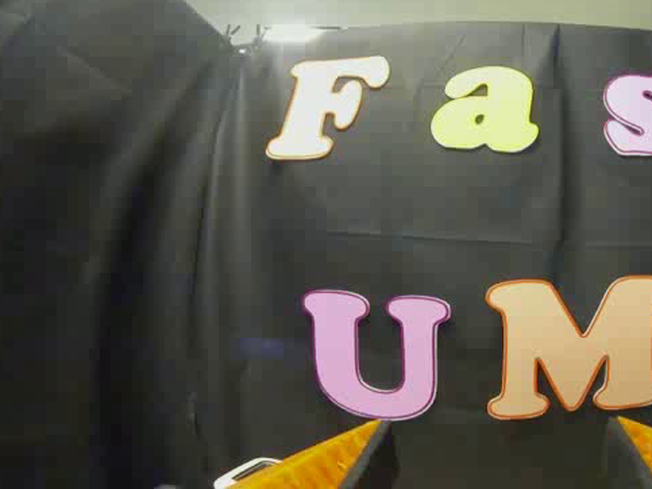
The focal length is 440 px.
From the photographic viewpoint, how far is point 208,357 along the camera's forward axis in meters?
0.931

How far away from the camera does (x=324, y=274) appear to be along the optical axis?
2.820ft

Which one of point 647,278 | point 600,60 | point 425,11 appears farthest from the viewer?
point 425,11

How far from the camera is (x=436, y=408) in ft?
2.409

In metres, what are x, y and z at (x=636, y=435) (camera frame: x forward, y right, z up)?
(0.102, 0.094, -0.076)

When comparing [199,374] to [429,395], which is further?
[199,374]

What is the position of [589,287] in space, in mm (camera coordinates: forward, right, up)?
(646, 451, -91)

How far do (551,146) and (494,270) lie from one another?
301 millimetres

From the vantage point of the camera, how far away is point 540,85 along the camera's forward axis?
76.1 centimetres

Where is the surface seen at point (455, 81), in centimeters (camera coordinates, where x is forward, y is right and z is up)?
(84.7, 25.9, 40.3)

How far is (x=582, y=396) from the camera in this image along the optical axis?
62.8cm

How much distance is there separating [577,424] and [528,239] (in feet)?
1.352

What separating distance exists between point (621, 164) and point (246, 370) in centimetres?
91.3

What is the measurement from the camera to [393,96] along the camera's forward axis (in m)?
0.900

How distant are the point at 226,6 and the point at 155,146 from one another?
2179 mm

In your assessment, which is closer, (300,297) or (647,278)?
(647,278)

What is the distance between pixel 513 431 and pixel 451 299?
1.018 feet

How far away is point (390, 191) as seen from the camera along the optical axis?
2.759 feet

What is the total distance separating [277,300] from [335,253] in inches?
6.64

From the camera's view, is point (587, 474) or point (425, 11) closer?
point (587, 474)

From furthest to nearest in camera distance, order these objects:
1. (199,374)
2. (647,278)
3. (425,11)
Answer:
(425,11), (199,374), (647,278)

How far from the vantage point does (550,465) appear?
0.648 metres

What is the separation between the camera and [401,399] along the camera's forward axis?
763 mm
